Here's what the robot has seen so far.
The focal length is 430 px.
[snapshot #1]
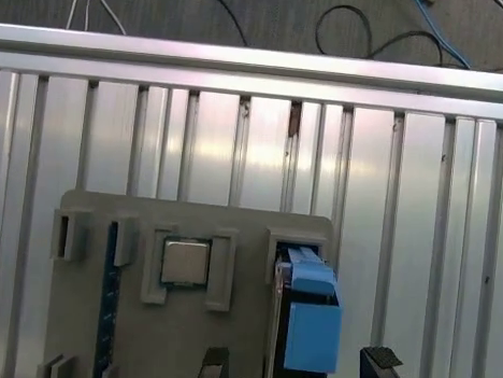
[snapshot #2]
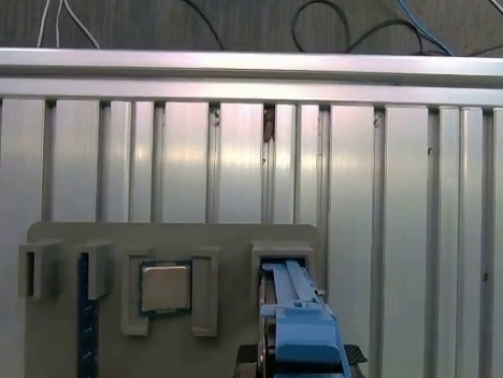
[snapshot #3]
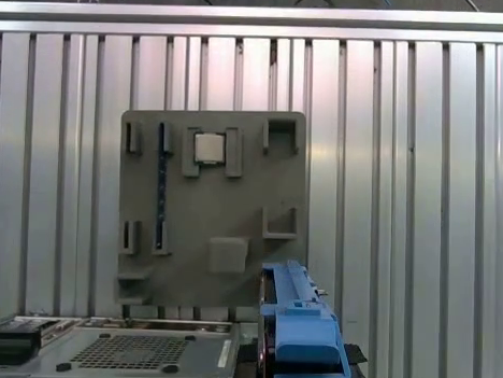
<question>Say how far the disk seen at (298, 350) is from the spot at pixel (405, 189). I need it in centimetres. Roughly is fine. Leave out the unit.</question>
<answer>40</answer>
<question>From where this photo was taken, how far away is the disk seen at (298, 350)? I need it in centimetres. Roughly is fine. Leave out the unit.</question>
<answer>12</answer>
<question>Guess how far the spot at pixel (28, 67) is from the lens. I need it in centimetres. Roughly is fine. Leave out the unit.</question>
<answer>51</answer>
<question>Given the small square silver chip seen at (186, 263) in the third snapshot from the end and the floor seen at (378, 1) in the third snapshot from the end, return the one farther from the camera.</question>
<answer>floor</answer>
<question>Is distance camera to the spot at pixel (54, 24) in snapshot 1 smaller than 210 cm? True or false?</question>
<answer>True</answer>
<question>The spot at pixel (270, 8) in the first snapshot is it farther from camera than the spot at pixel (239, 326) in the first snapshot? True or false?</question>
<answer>True</answer>
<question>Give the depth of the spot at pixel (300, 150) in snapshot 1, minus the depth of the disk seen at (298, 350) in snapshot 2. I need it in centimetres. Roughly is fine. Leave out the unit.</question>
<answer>21</answer>
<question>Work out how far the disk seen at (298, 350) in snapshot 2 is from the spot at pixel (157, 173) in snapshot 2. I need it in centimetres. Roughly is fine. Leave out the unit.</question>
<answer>22</answer>
